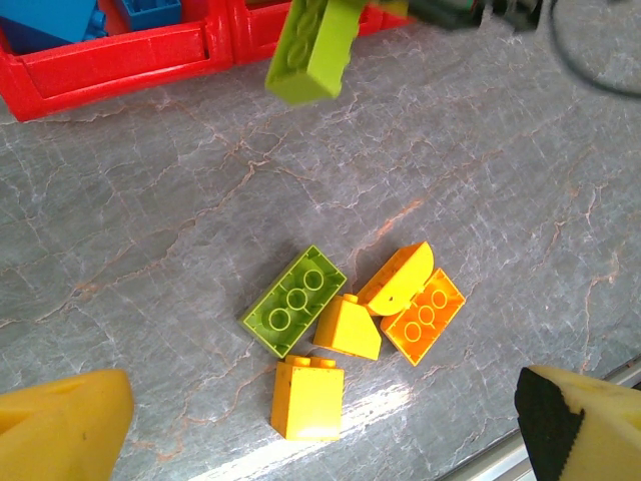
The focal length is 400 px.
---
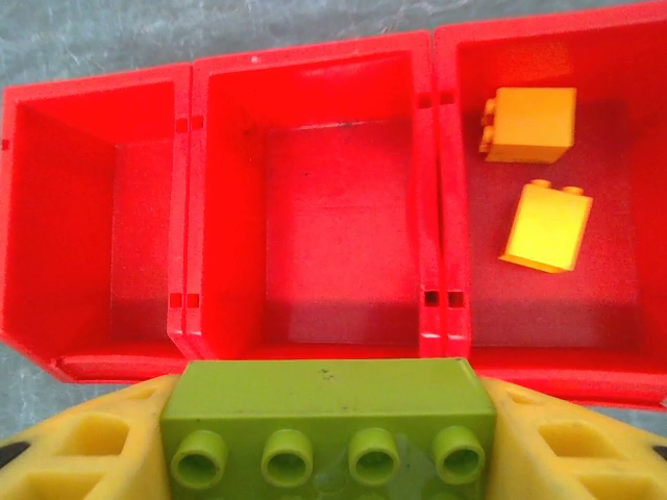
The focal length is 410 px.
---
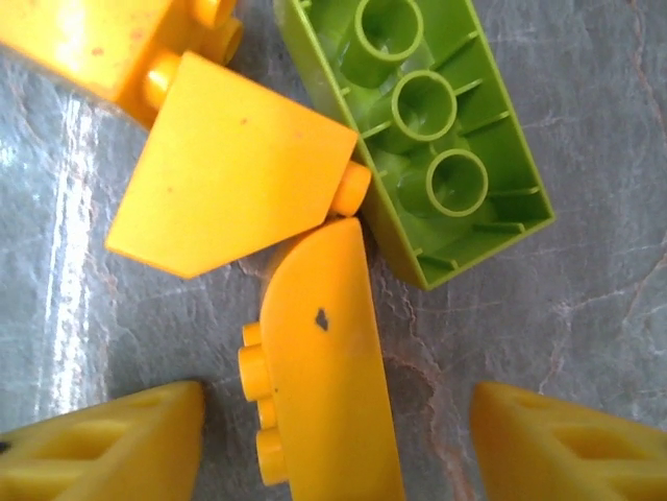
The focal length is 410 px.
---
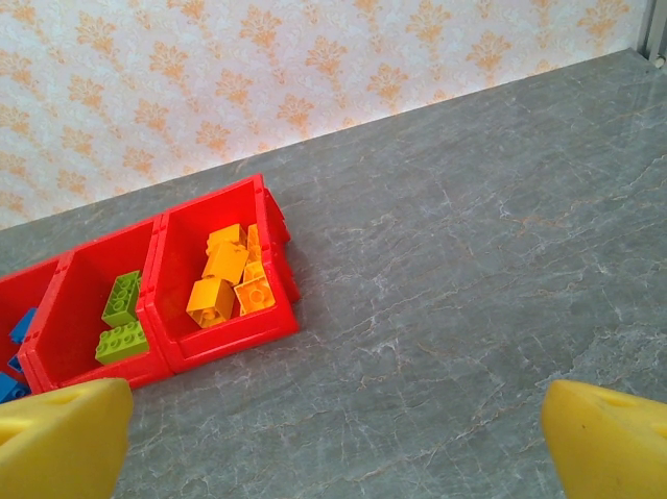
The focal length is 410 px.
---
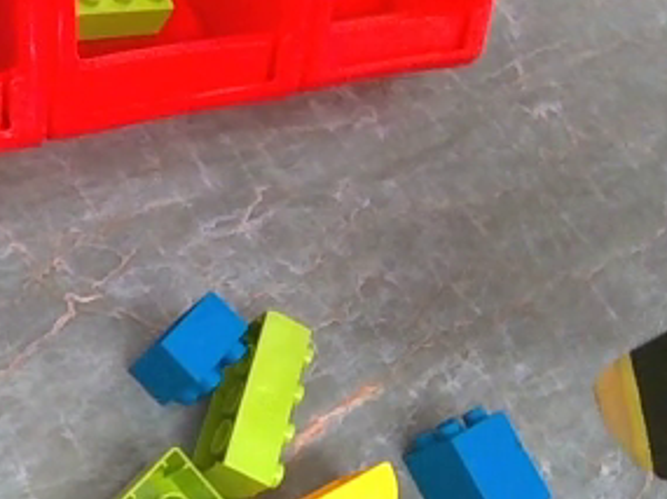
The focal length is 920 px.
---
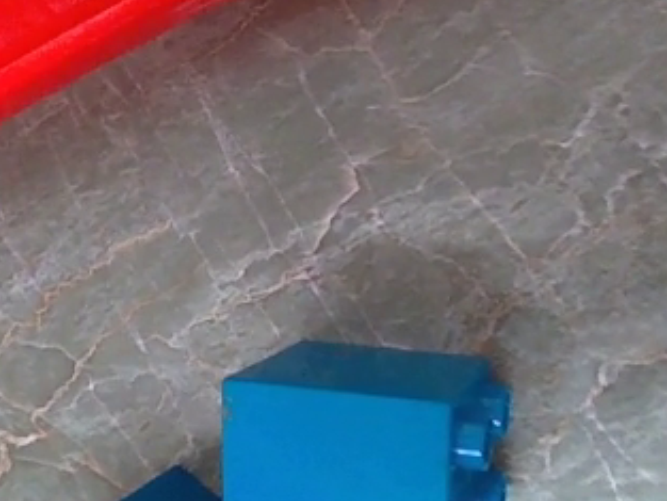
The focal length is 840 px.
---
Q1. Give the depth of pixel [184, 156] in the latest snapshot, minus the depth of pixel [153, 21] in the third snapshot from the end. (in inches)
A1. -14.3 inches.

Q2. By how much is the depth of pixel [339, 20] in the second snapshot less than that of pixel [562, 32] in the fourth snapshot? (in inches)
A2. 10.1 inches.

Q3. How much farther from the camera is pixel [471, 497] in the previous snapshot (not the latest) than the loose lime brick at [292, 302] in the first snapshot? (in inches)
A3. 4.8 inches.

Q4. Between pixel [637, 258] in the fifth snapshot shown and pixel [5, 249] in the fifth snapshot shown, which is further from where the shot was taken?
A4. Pixel [637, 258] in the fifth snapshot shown.

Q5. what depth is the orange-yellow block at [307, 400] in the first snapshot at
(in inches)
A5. About 8.5 inches.

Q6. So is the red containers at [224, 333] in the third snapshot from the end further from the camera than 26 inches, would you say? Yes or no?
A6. No.

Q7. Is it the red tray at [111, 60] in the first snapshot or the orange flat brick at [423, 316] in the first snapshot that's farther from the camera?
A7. The orange flat brick.

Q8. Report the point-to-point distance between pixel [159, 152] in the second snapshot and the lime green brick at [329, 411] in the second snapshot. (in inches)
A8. About 11.0 inches.

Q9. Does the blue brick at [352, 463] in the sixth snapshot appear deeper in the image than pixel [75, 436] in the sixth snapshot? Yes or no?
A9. No.

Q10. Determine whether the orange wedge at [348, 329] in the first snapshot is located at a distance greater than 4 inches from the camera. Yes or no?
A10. Yes.

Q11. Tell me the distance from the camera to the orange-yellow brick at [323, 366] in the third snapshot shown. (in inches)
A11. About 2.6 inches.

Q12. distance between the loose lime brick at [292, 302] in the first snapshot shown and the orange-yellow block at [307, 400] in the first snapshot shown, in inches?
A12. About 2.3 inches.

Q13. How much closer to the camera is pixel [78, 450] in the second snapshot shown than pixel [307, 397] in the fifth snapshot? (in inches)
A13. 12.2 inches.

